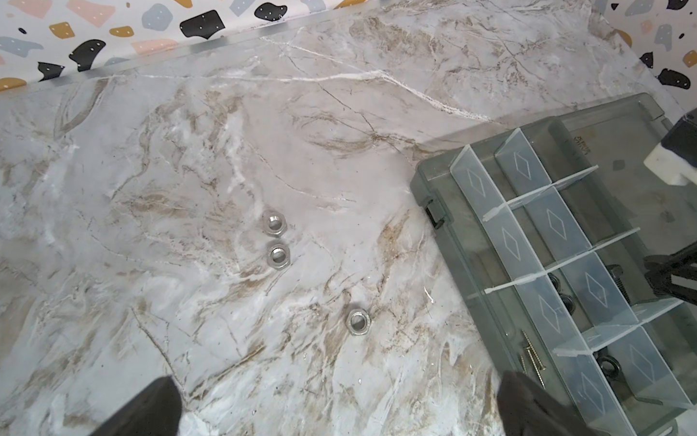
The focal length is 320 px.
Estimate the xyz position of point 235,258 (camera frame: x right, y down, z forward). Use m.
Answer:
(-0.123, 0.041, 0.352)

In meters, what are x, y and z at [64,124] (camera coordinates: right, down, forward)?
(-0.342, -0.106, 0.382)

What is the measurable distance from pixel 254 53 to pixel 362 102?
0.546 ft

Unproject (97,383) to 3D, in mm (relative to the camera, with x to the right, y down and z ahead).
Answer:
(-235, 144, 300)

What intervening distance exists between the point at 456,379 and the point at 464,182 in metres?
0.202

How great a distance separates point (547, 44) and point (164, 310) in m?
0.633

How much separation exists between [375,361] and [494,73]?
410 mm

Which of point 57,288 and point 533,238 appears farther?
point 533,238

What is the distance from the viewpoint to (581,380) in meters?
0.319

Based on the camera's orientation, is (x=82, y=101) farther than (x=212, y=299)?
Yes

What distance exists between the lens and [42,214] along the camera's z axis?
34.5cm

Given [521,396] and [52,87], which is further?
[52,87]

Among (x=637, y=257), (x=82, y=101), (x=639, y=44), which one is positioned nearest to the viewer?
(x=637, y=257)

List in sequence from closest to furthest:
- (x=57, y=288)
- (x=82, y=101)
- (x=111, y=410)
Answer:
(x=111, y=410) < (x=57, y=288) < (x=82, y=101)

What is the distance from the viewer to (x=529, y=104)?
0.466 metres

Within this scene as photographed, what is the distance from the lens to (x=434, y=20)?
0.505m

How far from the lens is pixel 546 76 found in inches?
19.22

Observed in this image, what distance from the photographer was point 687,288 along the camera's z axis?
0.902 ft

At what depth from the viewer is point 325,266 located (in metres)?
0.359

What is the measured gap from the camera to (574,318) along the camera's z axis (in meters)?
0.366

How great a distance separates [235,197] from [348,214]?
132 millimetres

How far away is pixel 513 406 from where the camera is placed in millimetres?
88

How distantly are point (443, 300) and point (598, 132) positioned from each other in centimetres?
32.6
